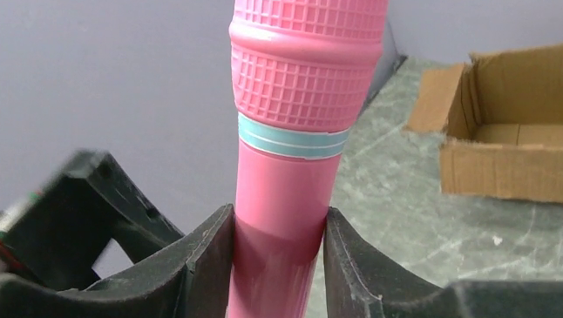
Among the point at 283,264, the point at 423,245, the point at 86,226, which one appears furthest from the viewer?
the point at 423,245

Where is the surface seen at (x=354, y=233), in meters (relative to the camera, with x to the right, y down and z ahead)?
(0.022, 0.022, 0.113)

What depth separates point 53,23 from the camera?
42.1 centimetres

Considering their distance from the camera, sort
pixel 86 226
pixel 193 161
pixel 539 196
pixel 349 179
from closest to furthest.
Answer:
1. pixel 86 226
2. pixel 539 196
3. pixel 193 161
4. pixel 349 179

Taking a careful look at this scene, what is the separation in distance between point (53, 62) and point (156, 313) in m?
0.460

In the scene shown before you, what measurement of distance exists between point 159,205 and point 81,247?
1.273ft

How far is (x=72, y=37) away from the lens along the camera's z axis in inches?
17.17

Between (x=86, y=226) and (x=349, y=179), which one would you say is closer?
(x=86, y=226)

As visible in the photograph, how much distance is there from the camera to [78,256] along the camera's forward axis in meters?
0.188

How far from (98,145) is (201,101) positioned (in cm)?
15.2

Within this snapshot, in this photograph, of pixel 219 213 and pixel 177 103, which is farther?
pixel 177 103

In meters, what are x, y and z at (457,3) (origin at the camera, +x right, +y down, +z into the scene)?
(0.280, -0.248, 0.595)

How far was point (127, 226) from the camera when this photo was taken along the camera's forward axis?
0.646 feet

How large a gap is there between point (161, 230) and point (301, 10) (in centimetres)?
15.7

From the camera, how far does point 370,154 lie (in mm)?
659

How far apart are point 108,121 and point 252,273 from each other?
424 mm

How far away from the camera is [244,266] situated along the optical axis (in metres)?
0.131

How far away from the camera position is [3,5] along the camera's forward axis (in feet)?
1.285

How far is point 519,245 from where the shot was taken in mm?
454

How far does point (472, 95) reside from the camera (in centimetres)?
53.2

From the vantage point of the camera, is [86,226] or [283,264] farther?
[86,226]

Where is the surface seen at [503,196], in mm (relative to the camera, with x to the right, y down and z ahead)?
(253, 43, 420)

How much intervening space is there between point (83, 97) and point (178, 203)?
207mm
